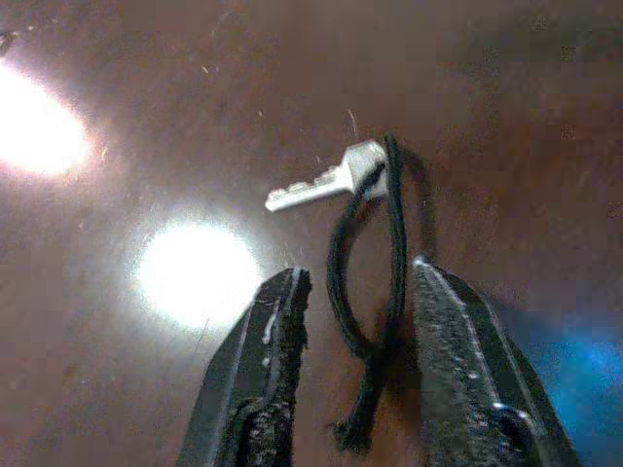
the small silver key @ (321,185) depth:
16.0 cm
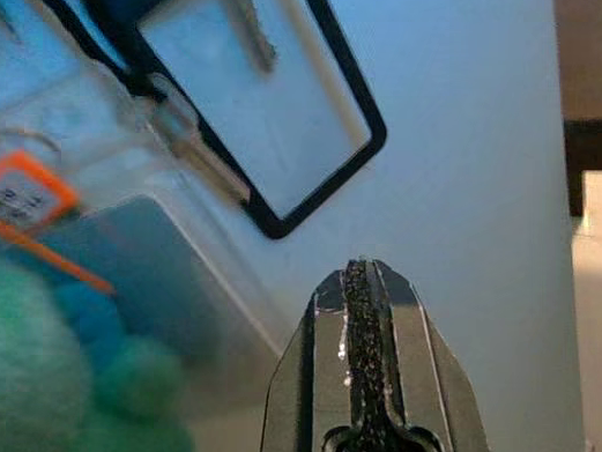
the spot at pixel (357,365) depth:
7.4 cm
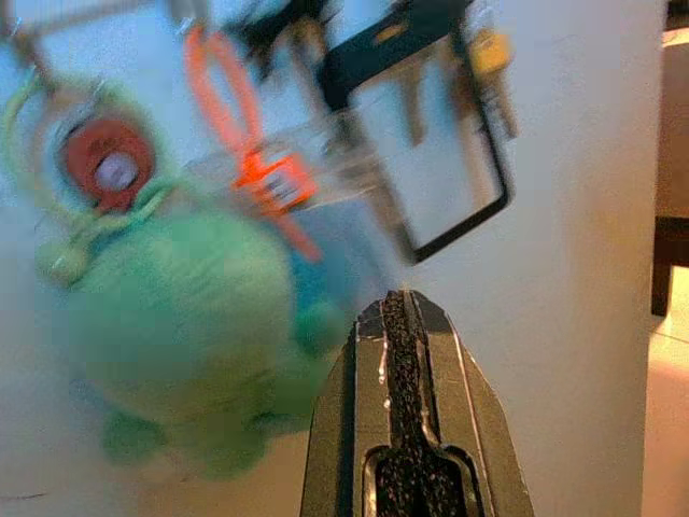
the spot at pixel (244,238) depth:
10.5 cm
